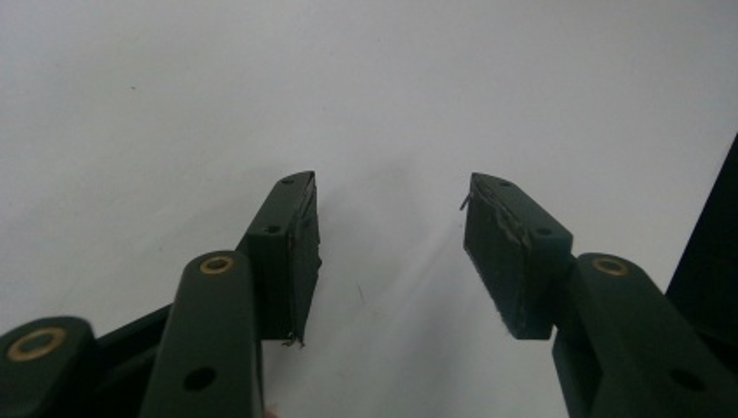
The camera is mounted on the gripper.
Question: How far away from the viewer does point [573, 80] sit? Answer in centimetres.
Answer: 16.6

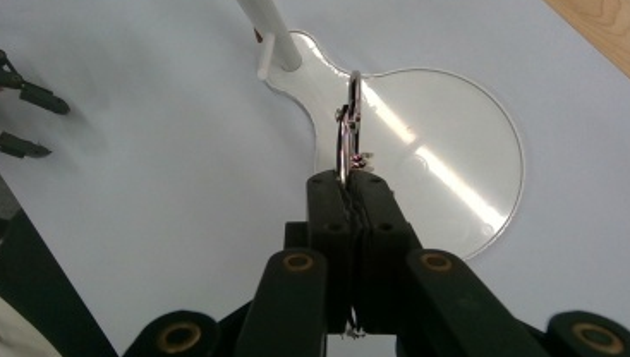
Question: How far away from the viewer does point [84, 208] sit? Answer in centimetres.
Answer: 37.7

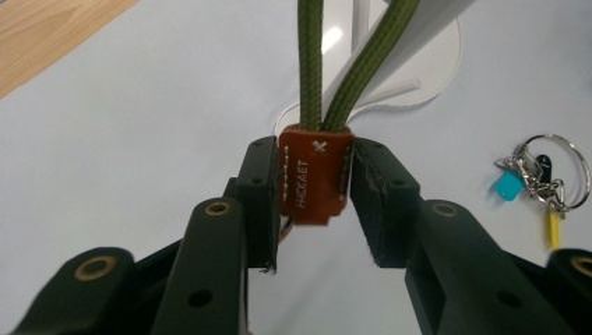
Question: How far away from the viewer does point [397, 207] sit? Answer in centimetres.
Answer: 7.8

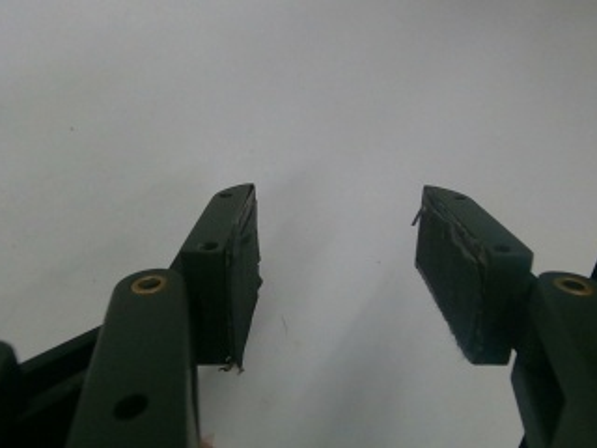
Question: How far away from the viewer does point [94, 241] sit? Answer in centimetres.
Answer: 13.0

